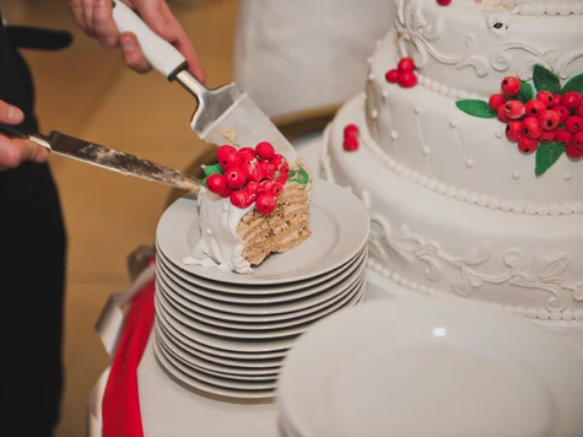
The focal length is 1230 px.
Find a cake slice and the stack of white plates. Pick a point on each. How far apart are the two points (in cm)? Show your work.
Cake slice: pixel (250, 209), depth ~ 106.7 cm
Stack of white plates: pixel (254, 303), depth ~ 104.3 cm
Gap in the image plane ~ 8.0 cm
Depth gap = 106.7 - 104.3 = 2.4 cm
Total distance = sqrt(gap in the image plane**2 + depth gap**2) = sqrt(8.0**2 + 2.4**2) = 8.4 cm
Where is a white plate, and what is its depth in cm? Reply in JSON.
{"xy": [284, 266], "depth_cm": 108.6}
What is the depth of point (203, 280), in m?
1.04
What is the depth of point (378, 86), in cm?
119.2
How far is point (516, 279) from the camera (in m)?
1.12
